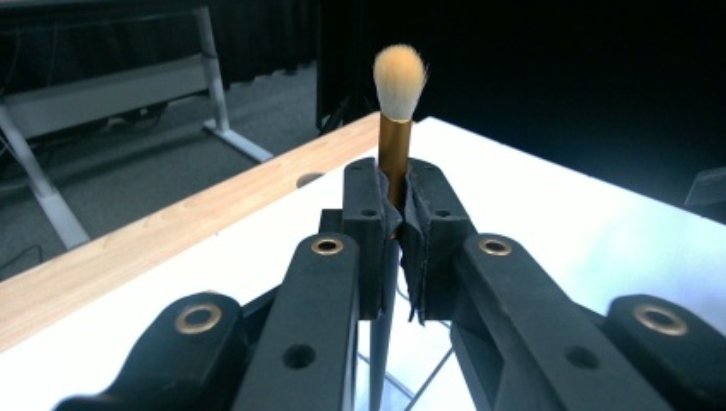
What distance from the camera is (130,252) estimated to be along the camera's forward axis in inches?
14.37

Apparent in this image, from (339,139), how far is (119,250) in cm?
33.0

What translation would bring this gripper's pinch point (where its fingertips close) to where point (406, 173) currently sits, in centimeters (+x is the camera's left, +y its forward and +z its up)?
(-0.3, 0.1, 1.2)

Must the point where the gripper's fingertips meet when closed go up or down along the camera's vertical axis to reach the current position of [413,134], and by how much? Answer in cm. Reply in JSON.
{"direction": "up", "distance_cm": 11.1}

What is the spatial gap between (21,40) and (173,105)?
80.8 cm

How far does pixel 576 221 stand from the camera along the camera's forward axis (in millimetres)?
421

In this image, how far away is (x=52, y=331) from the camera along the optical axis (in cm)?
27.6

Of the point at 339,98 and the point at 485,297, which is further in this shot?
the point at 339,98

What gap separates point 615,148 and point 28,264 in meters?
1.672

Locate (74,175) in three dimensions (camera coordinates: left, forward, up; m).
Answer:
(1.193, 1.524, 0.125)

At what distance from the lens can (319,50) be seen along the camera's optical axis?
4.689 feet

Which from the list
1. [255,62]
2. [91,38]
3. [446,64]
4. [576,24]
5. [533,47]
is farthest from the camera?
[255,62]

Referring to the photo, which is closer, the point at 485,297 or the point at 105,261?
the point at 485,297

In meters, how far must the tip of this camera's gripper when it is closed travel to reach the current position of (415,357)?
0.204

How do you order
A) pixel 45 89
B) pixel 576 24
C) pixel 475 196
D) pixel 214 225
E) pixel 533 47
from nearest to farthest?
pixel 214 225 → pixel 475 196 → pixel 576 24 → pixel 533 47 → pixel 45 89

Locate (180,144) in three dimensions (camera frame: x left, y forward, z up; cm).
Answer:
(87.0, 176.8, 29.2)

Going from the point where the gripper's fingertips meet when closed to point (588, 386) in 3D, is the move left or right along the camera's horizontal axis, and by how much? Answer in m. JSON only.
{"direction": "right", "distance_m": 0.018}

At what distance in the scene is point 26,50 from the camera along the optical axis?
1.326 m

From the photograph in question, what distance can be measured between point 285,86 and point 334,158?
2079 millimetres

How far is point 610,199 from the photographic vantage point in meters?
0.458

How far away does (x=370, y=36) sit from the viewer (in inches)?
53.42

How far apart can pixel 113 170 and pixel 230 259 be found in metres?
1.553

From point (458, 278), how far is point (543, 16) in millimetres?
1011

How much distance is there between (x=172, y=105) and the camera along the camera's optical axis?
2.099 m

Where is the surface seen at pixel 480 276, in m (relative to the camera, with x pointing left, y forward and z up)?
(-0.022, 0.068, -0.013)

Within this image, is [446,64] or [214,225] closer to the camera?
[214,225]

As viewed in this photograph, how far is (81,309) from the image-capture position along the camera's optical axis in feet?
0.961
